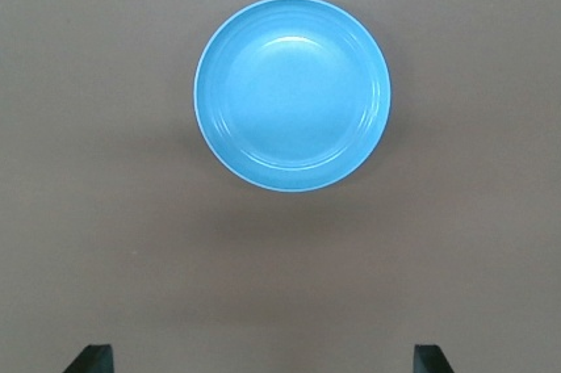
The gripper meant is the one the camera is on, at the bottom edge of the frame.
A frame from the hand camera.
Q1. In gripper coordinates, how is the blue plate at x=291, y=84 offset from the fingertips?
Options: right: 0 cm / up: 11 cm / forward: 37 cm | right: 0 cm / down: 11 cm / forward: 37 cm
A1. right: 0 cm / up: 11 cm / forward: 37 cm

